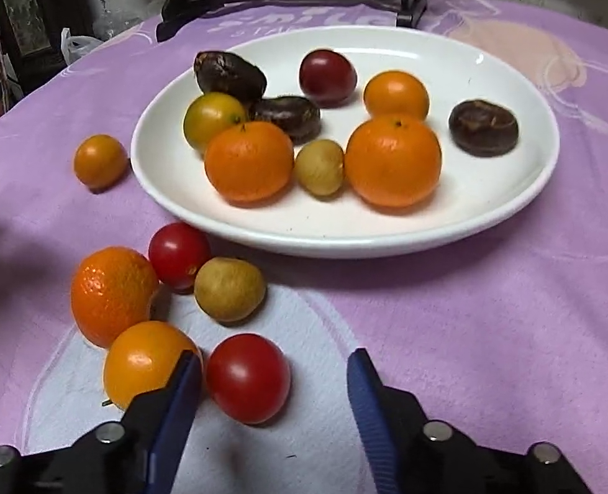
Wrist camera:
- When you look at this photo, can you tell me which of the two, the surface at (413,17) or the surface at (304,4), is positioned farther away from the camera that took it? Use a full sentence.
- Between the surface at (413,17) and the surface at (304,4), the one lying at greater depth is the surface at (304,4).
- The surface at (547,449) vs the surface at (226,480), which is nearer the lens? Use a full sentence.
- Of the surface at (547,449) and the surface at (226,480), the shallower in depth is the surface at (547,449).
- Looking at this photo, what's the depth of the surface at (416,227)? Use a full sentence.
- The range from the camera to the surface at (416,227) is 16.8 centimeters.
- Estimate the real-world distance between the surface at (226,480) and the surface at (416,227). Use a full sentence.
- distance from the surface at (226,480) to the surface at (416,227) is roughly 13.1 centimeters
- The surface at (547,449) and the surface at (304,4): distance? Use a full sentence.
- Going straight from the surface at (547,449) to the surface at (304,4) covers 53.9 centimeters.
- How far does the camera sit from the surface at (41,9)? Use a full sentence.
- From the lens, the surface at (41,9) is about 102.9 centimeters away.
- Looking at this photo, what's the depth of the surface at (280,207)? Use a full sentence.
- The surface at (280,207) lies at roughly 18.8 centimeters from the camera.
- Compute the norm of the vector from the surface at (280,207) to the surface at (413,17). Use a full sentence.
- The distance of the surface at (280,207) from the surface at (413,17) is about 31.6 centimeters.
